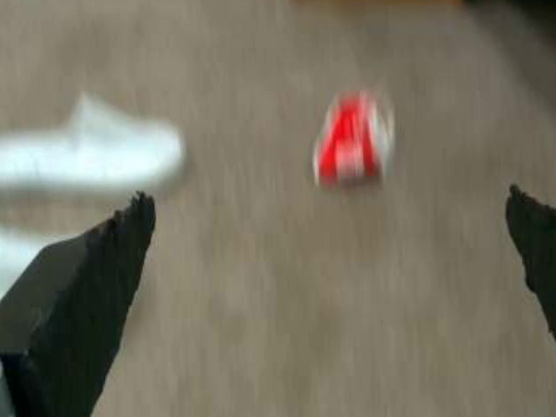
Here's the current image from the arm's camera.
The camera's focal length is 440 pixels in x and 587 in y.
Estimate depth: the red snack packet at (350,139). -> about 59.9 cm
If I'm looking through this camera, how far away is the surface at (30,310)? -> about 8.3 cm
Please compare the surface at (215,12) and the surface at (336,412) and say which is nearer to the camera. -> the surface at (336,412)
